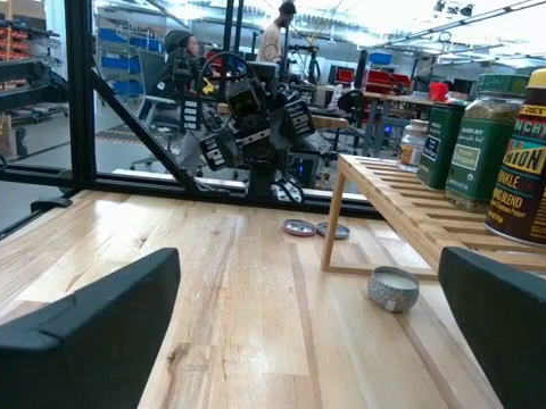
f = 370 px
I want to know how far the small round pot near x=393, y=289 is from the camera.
44.4 cm

